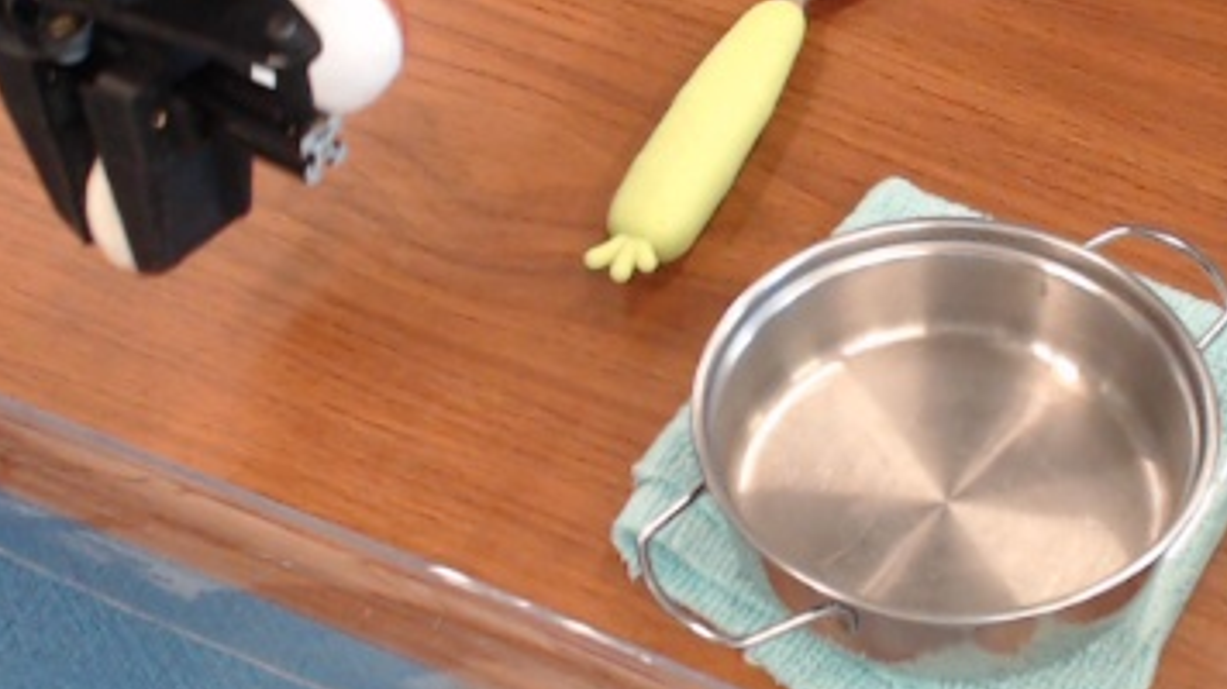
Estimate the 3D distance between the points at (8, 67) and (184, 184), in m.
0.039
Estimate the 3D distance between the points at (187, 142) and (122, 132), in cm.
1.2
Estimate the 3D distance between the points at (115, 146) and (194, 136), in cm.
1.5
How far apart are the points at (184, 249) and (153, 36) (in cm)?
4.6
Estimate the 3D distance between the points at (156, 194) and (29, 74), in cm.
3.3
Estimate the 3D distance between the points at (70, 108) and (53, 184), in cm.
1.8
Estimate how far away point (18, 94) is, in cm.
40.2
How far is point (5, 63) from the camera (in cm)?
39.8
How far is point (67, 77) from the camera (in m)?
0.404
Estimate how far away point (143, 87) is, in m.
0.382
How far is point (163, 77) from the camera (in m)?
0.383
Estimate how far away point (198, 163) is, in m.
0.413
